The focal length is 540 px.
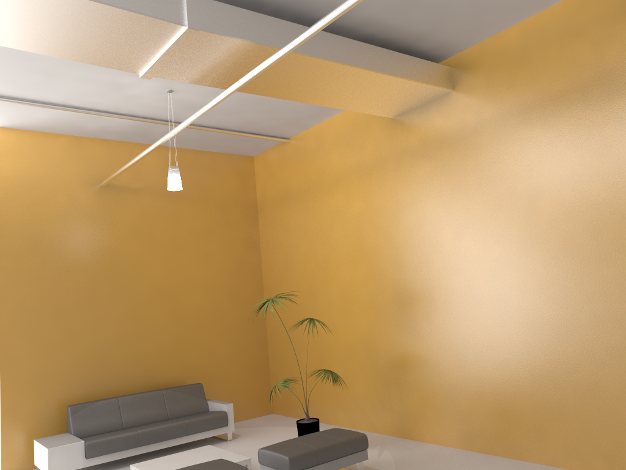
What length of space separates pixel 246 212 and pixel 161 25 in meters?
5.43

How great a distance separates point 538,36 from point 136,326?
6450 mm

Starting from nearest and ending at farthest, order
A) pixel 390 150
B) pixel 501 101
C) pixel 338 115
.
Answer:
pixel 501 101
pixel 390 150
pixel 338 115

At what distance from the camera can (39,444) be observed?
649 centimetres

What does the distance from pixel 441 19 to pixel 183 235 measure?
16.9 feet

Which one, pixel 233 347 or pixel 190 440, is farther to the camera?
pixel 233 347

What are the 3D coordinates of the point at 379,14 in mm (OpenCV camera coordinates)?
(651, -2136, 5269)

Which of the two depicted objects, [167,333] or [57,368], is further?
[167,333]

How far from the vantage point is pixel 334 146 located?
7.99m

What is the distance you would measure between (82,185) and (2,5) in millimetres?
4327

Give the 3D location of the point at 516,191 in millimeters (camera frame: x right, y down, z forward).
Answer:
(2131, -450, 5666)

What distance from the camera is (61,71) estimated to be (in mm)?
5873

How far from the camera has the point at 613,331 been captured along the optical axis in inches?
193

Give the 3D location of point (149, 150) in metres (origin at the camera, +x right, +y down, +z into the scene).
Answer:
(-1.96, -1.01, 6.50)

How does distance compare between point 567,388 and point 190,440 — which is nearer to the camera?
point 567,388

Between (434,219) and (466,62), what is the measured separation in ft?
6.00

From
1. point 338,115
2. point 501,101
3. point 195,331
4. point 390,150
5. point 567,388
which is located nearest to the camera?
point 567,388

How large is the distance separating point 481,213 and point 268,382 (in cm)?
499

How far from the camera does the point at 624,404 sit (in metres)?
4.82

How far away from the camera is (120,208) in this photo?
813 cm

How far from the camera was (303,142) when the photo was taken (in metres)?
8.59

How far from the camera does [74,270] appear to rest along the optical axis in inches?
299

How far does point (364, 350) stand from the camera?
24.4ft
